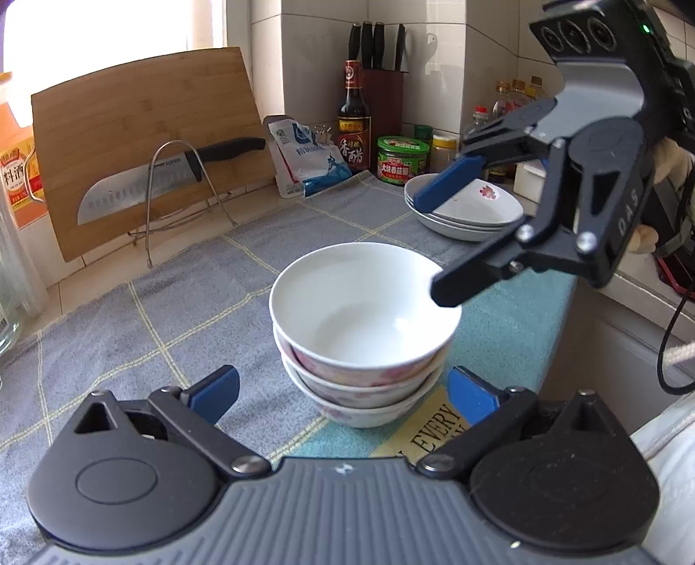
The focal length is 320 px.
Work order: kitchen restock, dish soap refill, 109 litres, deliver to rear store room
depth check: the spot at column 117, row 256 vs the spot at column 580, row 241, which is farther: Out of the spot at column 117, row 256 and the spot at column 580, row 241, the one further from the camera is the spot at column 117, row 256.
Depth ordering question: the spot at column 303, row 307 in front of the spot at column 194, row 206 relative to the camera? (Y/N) Y
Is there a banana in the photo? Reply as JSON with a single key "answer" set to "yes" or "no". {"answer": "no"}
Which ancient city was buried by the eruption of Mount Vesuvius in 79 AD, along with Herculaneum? Pompeii
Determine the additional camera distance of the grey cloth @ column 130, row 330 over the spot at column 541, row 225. The grey cloth @ column 130, row 330 is more remote from the camera than the spot at column 541, row 225 by 17.8cm.
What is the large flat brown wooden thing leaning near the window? It is a wooden cutting board.
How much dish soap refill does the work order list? 109 litres
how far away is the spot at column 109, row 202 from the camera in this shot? The z-distance from the camera to the spot at column 109, row 202 is 31.5cm.
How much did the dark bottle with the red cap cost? Can't tell from the photo.
